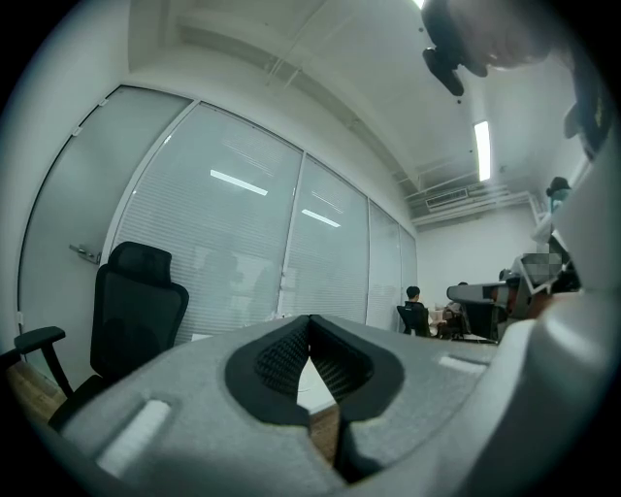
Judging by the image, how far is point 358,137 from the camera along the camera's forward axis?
2.153 m

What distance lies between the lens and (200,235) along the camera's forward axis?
2.398 ft

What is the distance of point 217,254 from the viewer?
781 mm

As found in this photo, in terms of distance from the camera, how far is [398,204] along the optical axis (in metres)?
2.678

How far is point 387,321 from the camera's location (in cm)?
180.9

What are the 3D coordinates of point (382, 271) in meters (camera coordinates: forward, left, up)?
(1.865, -0.970, -0.345)

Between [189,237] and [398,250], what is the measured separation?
2726mm

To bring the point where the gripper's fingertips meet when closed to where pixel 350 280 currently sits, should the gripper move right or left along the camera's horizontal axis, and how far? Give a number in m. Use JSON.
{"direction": "right", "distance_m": 0.389}

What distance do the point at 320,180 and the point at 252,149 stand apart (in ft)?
2.283

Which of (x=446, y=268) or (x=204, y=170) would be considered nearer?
(x=204, y=170)

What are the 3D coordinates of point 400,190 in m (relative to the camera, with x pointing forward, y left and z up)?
(2.953, -2.039, 1.273)

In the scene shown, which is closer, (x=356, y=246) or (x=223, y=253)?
(x=223, y=253)

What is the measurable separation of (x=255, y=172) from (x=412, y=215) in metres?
3.686

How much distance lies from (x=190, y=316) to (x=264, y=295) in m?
0.462

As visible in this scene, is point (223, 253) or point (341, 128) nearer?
point (223, 253)

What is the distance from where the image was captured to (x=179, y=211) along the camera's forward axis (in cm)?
66.8

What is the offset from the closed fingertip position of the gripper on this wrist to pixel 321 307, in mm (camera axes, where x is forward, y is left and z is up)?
(1057, -77, -458)

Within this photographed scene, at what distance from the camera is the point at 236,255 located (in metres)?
0.846

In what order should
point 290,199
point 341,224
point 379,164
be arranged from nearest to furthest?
point 290,199 → point 341,224 → point 379,164

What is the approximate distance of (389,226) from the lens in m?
2.226

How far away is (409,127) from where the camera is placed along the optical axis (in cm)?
166.0

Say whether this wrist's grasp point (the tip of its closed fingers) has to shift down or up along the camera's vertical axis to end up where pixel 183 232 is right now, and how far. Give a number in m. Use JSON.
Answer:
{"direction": "up", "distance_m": 0.130}

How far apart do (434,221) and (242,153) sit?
12.645 ft

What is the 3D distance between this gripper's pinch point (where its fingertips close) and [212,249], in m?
0.881

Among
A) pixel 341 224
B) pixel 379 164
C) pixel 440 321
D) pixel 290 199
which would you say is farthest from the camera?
pixel 379 164

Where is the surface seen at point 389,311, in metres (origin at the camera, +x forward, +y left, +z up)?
(1.867, -1.126, -0.941)

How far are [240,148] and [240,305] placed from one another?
1.125 m
